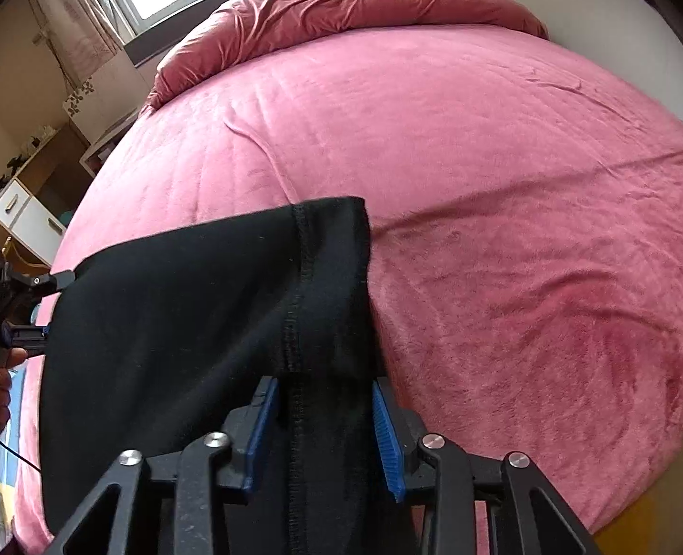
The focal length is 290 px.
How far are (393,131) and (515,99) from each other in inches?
8.61

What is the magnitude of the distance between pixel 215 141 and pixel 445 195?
0.342 m

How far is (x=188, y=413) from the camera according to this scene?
0.393ft

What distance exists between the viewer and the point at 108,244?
0.308 metres

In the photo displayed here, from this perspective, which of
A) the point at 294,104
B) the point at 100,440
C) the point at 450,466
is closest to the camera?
the point at 450,466

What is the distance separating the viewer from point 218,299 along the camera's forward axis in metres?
0.141

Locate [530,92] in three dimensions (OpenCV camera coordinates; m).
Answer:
(0.298, -0.297, 0.319)

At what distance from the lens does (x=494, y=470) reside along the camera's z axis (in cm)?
6.3

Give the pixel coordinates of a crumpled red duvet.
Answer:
[350,13]

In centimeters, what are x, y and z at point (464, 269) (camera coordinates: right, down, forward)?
(8.5, -0.7, 19.1)

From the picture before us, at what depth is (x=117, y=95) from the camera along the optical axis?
1.125 m

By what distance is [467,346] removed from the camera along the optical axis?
164 millimetres

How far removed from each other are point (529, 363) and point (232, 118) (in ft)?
1.671

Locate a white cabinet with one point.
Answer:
(33,213)

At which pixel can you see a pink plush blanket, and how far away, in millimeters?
[493, 174], 227 millimeters

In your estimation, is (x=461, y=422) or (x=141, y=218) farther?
(x=141, y=218)

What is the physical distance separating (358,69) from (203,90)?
511mm

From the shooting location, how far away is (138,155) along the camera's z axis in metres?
0.495

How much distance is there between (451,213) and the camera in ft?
0.704

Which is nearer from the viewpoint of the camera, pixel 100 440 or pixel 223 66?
pixel 100 440
